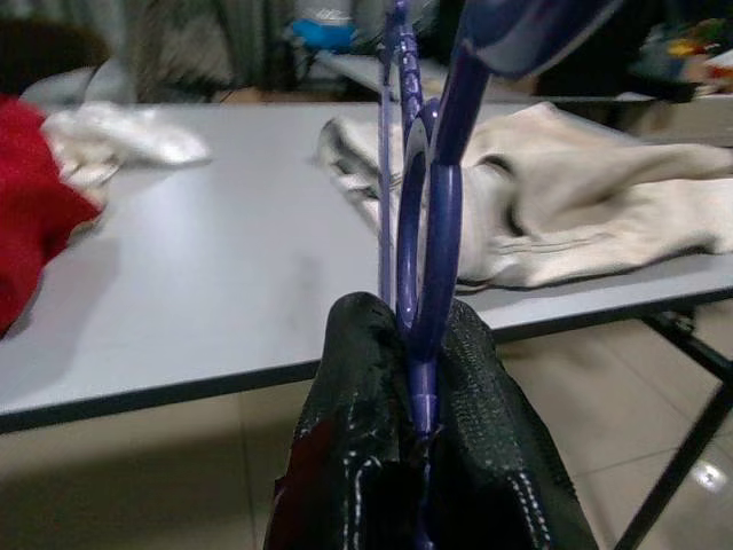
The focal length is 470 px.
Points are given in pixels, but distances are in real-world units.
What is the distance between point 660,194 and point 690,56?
0.98 metres

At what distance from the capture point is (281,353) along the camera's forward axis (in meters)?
0.29

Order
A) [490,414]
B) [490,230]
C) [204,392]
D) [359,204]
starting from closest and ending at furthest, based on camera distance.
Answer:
[490,414], [204,392], [490,230], [359,204]

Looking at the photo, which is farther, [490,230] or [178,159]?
[178,159]

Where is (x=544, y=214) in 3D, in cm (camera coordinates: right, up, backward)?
(15.5, 5.1, -40.2)

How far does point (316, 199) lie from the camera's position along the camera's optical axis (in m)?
0.48

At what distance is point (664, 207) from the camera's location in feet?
1.43

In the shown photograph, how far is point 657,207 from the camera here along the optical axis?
438 millimetres

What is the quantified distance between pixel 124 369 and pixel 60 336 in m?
0.06

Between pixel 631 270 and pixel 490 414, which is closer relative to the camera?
pixel 490 414

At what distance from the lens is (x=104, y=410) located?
250 millimetres

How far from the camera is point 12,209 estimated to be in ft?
0.92

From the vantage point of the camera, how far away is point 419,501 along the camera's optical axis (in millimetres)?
61

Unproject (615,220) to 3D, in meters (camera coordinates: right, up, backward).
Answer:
(0.238, 0.050, -0.439)

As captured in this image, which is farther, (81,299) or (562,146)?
(562,146)

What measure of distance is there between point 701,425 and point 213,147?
80.9 centimetres

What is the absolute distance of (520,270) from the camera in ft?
1.12

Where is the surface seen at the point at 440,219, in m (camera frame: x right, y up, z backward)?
(0.010, 0.007, -0.063)

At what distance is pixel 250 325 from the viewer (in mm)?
306

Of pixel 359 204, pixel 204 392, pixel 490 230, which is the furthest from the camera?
pixel 359 204

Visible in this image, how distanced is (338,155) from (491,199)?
0.925ft

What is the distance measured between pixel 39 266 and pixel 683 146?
2.048 feet

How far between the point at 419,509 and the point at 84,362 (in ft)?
0.88
